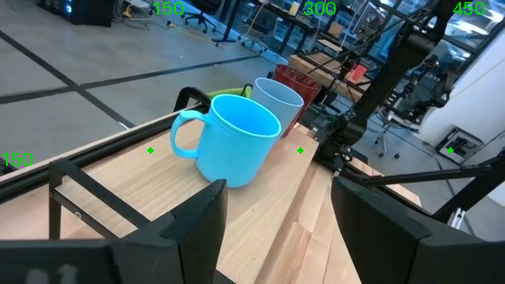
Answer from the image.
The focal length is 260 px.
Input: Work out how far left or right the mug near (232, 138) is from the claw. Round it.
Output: left: 3 cm
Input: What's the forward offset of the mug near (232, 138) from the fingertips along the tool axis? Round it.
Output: 16 cm
